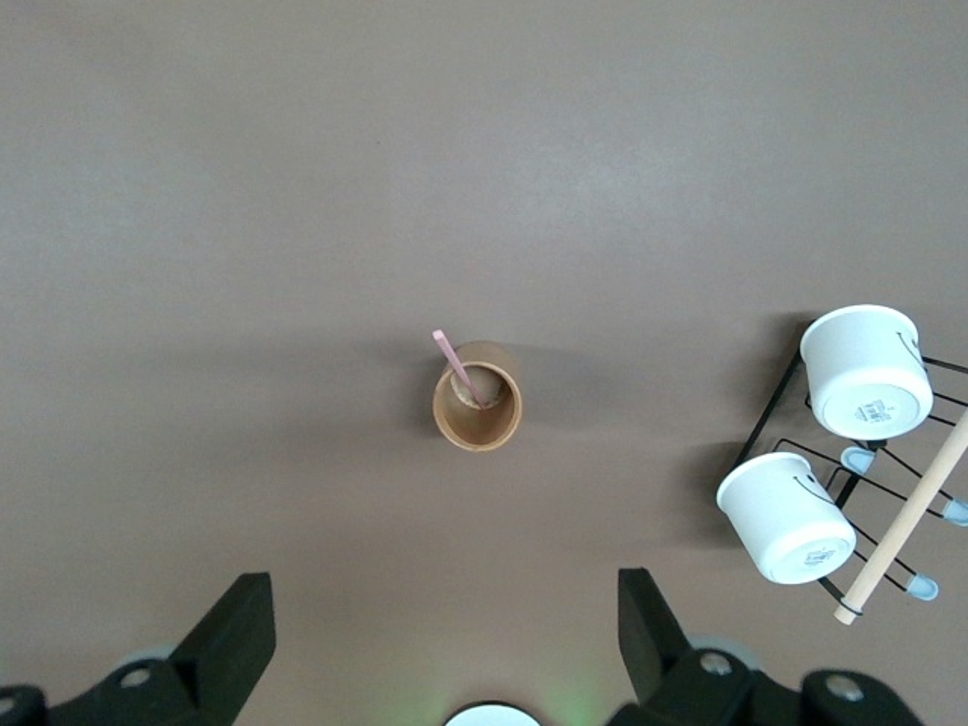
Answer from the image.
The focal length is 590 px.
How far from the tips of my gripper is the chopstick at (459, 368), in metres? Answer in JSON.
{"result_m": 0.36}
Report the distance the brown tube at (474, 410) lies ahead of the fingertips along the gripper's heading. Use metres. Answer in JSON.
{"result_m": 0.45}
